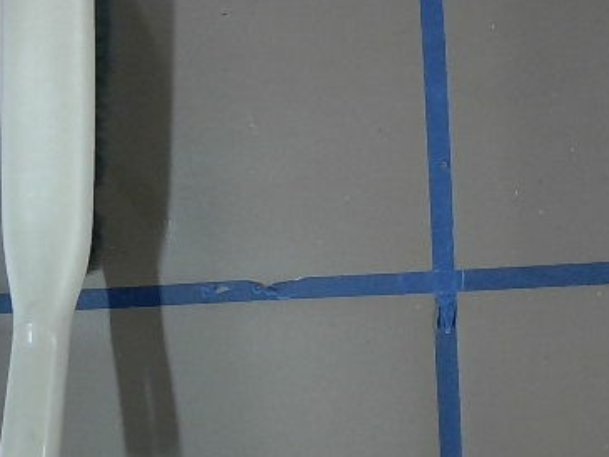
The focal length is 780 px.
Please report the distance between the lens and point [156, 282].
The camera is 37.0 cm from point [156, 282].
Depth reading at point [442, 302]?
It's about 36.2 cm away.
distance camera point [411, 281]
Point [411, 281] sits about 36.2 cm away.
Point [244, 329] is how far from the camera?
That's 37.0 cm.
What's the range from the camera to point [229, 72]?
35.6 cm from the camera.
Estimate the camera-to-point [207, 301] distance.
I'd say 36.9 cm.
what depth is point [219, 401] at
The depth is 37.5 cm.
